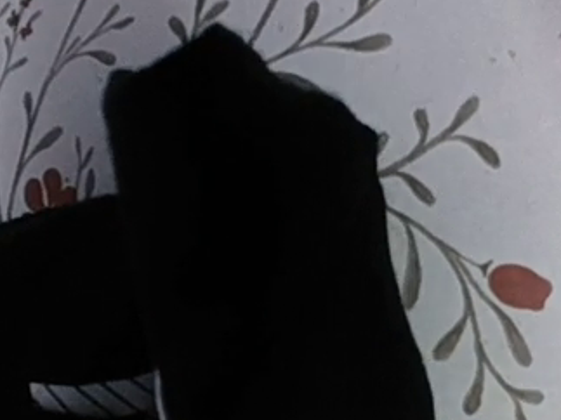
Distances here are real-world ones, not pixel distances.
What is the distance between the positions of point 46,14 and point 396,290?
0.319 ft

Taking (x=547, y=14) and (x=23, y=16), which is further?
(x=23, y=16)

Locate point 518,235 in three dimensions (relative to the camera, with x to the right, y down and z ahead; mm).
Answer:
(39, 4, 91)

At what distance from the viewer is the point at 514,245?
0.091 meters

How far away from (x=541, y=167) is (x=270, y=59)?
2.03 inches

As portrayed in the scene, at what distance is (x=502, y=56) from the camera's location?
0.096 metres

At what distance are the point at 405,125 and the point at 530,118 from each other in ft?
0.071

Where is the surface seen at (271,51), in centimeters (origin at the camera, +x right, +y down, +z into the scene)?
(-0.2, -2.9, 10.7)

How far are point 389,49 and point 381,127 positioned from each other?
1.5 cm

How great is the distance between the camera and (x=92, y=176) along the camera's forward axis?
11.4 cm

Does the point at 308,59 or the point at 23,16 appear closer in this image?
the point at 308,59

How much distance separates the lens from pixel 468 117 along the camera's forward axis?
0.315 ft

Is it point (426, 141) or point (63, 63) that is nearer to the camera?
point (426, 141)

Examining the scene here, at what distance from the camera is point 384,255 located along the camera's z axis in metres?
0.095

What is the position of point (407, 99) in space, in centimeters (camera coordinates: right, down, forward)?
(2.1, -1.9, 9.9)

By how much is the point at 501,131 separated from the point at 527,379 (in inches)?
1.65

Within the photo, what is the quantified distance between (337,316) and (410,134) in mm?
34

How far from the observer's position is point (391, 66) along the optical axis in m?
0.101

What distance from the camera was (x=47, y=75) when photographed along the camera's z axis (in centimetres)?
12.1

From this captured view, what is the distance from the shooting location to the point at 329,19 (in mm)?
105

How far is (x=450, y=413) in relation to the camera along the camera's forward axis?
0.296ft
